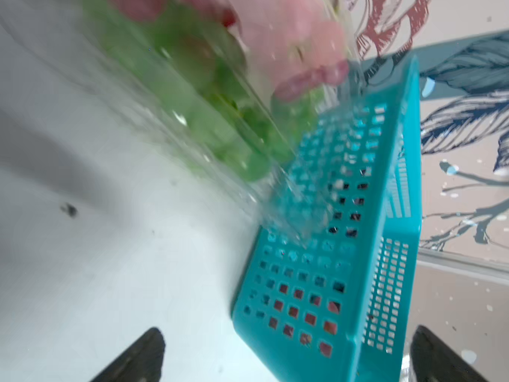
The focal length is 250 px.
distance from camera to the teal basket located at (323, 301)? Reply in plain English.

Measured from the camera, the teal basket is 15cm away.

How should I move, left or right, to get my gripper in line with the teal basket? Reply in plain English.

In the photo, the teal basket is found to the right of the gripper.

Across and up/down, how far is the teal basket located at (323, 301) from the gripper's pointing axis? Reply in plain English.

The alignment correction needed for the teal basket located at (323, 301) in gripper coordinates is 2cm to the right and 3cm down.

